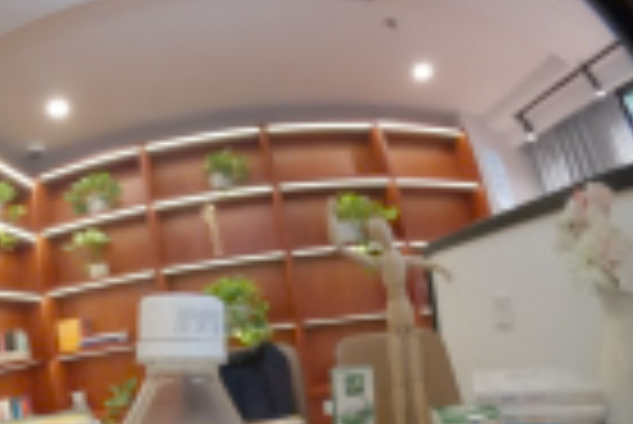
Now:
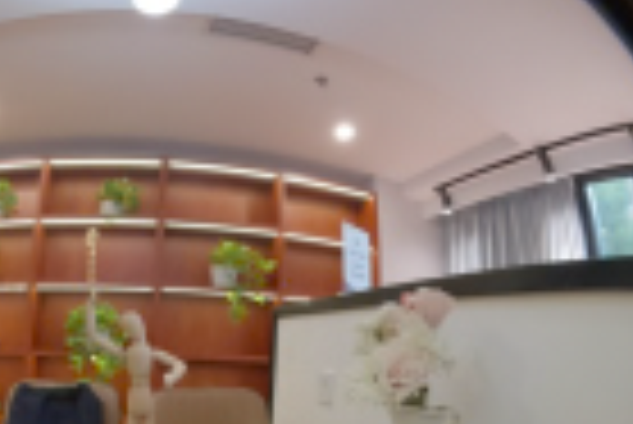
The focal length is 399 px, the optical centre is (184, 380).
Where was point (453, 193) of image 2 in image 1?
[531, 118]
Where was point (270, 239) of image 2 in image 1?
[384, 187]
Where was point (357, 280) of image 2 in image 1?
[507, 198]
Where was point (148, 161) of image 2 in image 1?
[245, 130]
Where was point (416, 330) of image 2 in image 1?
[601, 220]
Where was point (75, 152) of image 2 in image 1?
[168, 133]
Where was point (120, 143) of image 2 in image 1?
[212, 117]
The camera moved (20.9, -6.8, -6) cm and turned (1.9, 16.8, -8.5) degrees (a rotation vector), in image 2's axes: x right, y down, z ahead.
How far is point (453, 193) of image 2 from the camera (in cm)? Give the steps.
Match in image 1: (531, 118)
Lens distortion: too large to triangulate
Depth by eye ≈ 219.3 cm
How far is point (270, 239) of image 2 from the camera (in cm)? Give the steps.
Match in image 1: (384, 187)
Lens distortion: too large to triangulate
Depth by eye ≈ 258.3 cm
